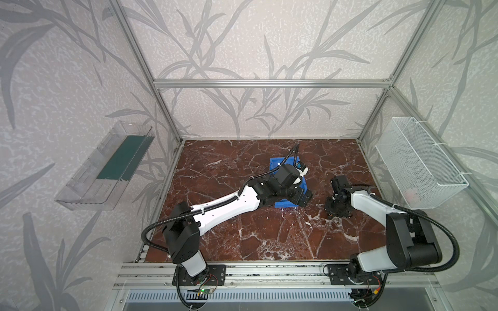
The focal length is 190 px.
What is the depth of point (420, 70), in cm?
82.1
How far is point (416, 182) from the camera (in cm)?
79.9
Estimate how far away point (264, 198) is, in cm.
55.0
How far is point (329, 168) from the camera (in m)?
1.092
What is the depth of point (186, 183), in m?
1.035
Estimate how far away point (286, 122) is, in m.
1.187
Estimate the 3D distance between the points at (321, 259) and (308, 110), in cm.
77.4
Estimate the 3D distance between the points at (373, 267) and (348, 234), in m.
0.275
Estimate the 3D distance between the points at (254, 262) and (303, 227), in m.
0.263
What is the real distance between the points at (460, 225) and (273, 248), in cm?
67.6
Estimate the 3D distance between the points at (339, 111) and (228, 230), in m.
0.894
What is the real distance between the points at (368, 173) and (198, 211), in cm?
96.9
